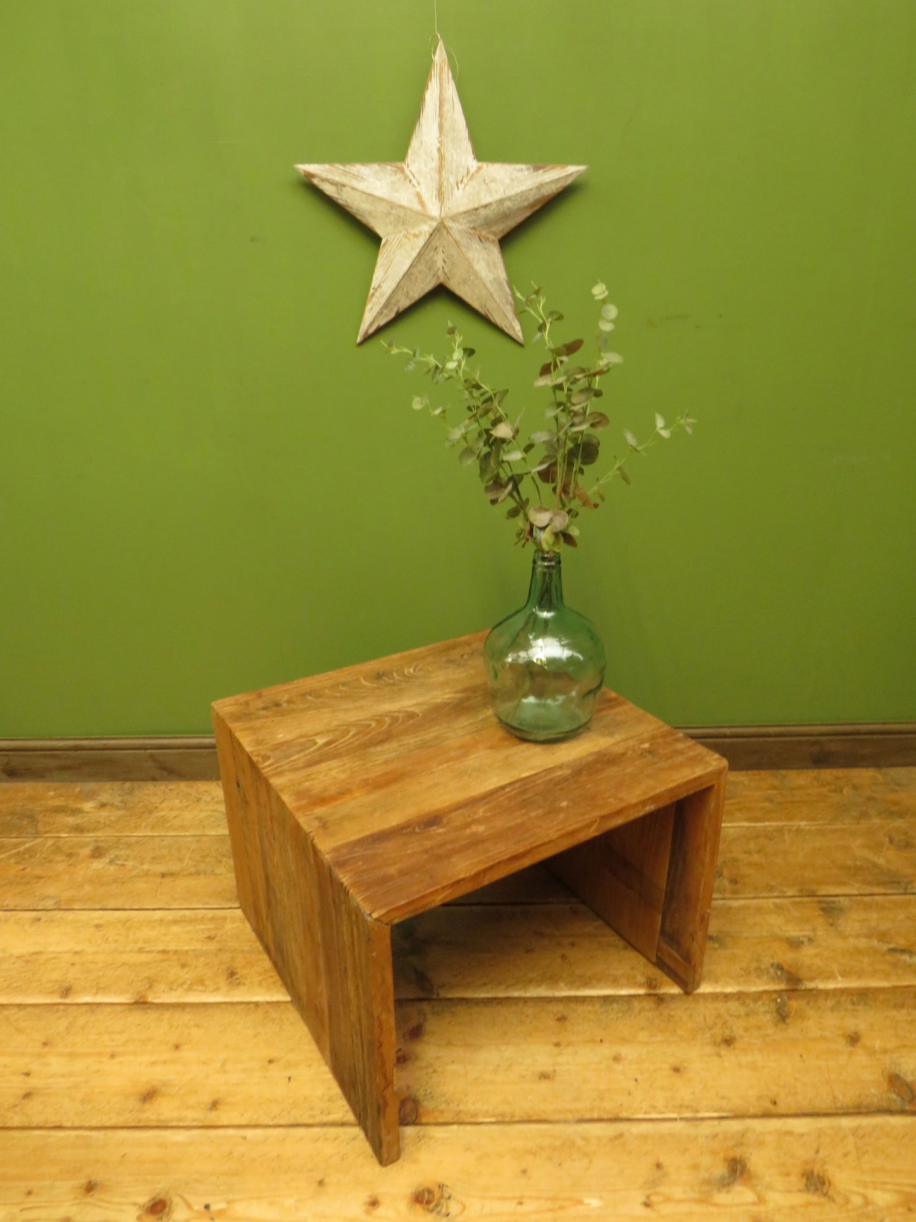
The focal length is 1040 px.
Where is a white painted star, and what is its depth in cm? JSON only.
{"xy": [440, 210], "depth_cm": 183.6}
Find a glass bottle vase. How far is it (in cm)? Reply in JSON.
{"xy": [545, 661], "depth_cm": 157.4}
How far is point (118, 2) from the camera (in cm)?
174.9
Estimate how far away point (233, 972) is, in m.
1.711
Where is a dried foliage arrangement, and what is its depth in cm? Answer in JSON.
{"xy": [549, 450], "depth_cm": 149.1}
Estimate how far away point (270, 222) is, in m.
1.869
